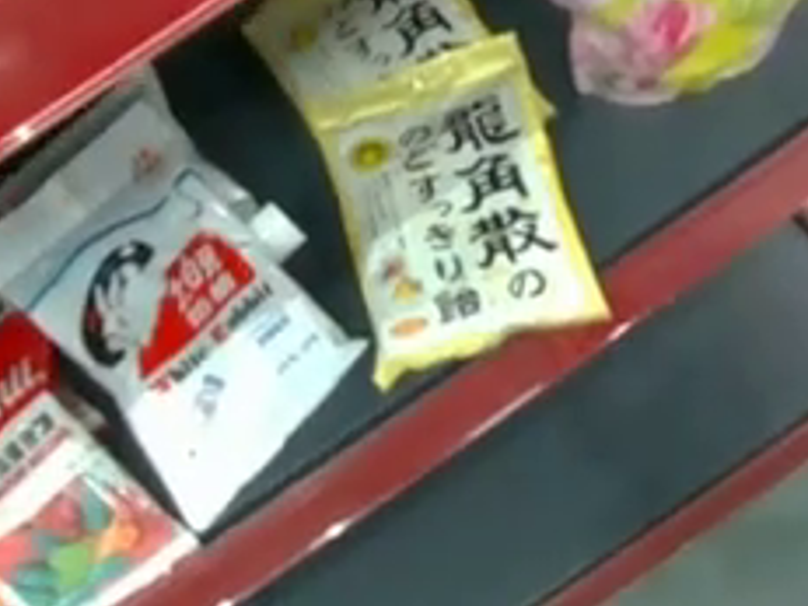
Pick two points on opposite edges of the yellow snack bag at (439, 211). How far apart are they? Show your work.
Real size ~ 12.3 cm
Edge pixels: (353, 240), (559, 173)
Size in the image = sqrt((559 - 353)**2 + (240 - 173)**2) = 217 px
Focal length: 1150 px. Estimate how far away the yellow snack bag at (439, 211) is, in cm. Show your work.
Depth = focal length * real size / size in the image = 1150 * 12.3 / 217 = 65.2 cm
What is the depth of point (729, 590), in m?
0.984
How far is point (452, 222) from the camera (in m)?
0.648
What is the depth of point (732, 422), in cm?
97.3
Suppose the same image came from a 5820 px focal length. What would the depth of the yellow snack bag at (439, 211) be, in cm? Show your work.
Depth = focal length * real size / size in the image = 5820 * 12.3 / 217 = 329.9 cm
